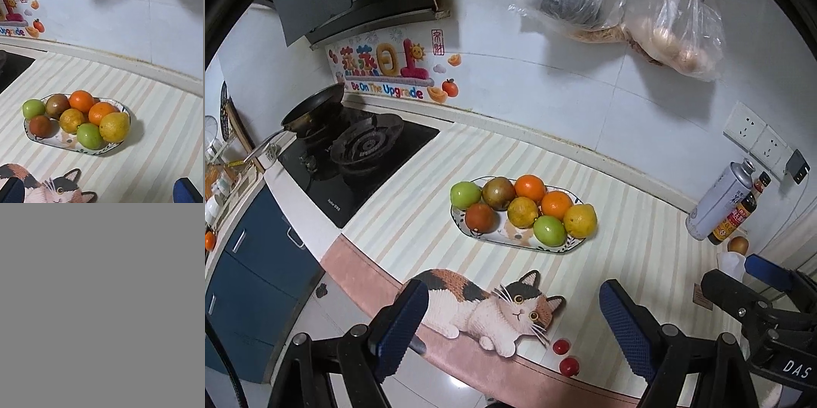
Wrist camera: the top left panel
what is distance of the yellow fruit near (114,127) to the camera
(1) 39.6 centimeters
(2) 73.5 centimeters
1

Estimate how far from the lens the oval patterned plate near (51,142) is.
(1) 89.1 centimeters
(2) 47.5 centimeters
2

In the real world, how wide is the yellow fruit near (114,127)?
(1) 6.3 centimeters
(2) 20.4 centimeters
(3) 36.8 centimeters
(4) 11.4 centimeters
1

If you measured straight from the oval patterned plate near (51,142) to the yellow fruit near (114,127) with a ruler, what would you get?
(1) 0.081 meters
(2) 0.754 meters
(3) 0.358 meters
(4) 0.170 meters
4

